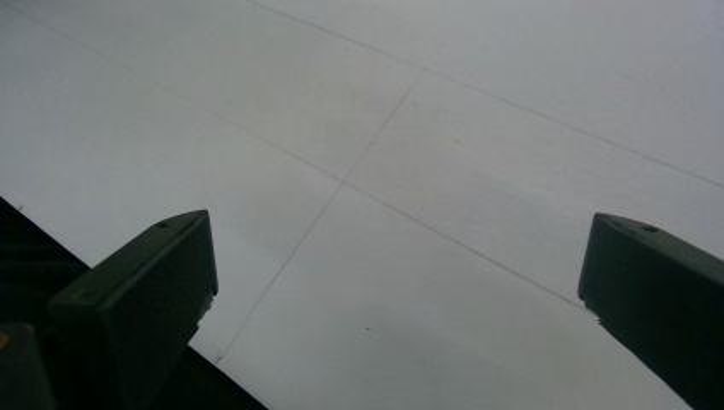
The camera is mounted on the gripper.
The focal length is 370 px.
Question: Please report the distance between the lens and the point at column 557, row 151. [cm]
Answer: 20.1

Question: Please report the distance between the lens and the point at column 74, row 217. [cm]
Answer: 20.9

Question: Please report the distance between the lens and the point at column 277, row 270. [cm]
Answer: 18.7

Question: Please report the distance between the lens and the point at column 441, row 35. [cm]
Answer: 24.3

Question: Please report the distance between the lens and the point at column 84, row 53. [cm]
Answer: 26.3

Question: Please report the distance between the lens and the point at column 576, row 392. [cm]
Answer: 15.5

